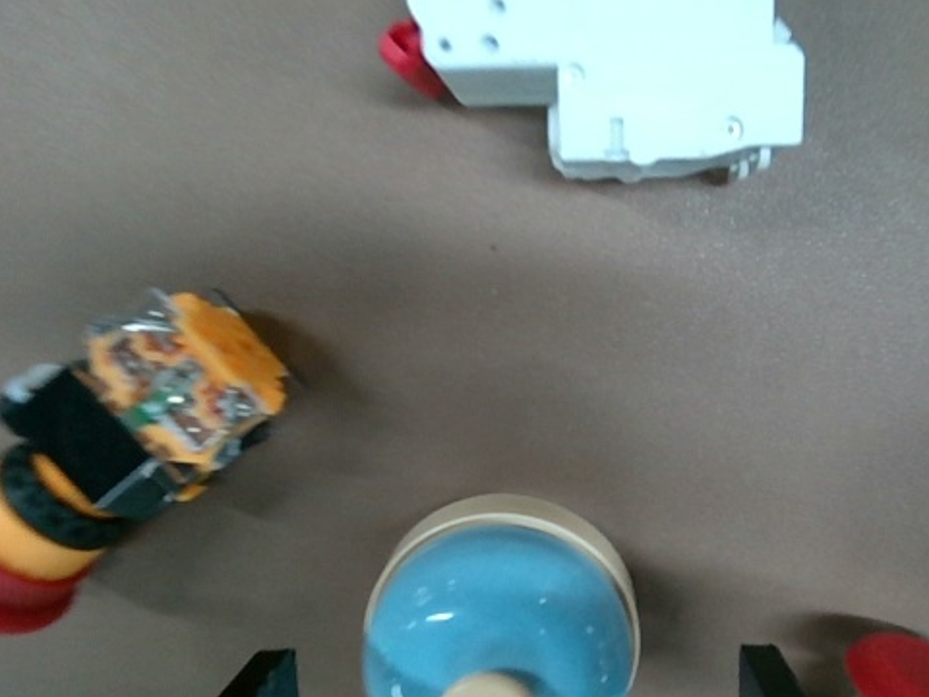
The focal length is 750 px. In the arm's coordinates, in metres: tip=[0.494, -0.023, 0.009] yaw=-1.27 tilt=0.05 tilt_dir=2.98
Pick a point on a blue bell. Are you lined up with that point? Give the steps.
Blue bell: pixel (502, 641)
Spot straight below the gripper: (518, 661)
Offset right in the image ≈ -0.001 m
Offset up in the image ≈ 0.013 m
Image right, in the arm's axes = (cos(yaw), sin(yaw)) = (cos(-1.27), sin(-1.27)) = (0.296, -0.955)
Image up, in the arm's axes = (-sin(yaw), cos(yaw)) = (0.955, 0.296)
Move = offset right × image right + offset up × image up = -0.001 × (0.296, -0.955) + 0.013 × (0.955, 0.296) = (0.012, 0.005) m
Goal = tip + move = (0.494, -0.023) + (0.012, 0.005) = (0.506, -0.018) m
Length of the move = √(0.012² + 0.005²) = 0.013 m
Lined up (within 0.02 m)? 0.013 < 0.02, so yes
